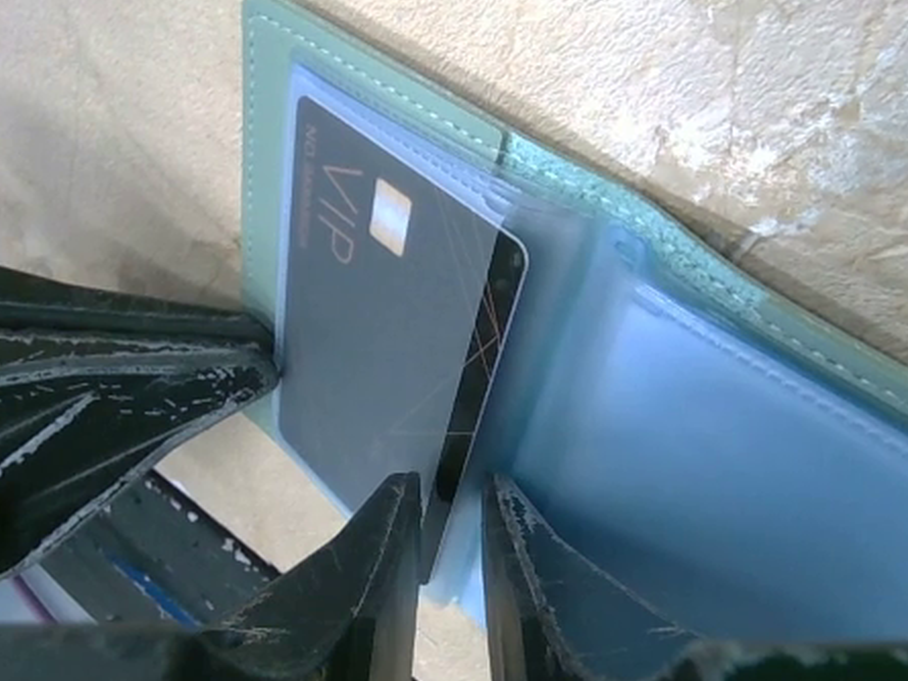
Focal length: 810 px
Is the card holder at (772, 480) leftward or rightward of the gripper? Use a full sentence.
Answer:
The lateral correction needed for the card holder at (772, 480) is to the right.
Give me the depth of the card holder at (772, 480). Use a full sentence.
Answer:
In camera coordinates, the card holder at (772, 480) has a depth of 10.7 cm.
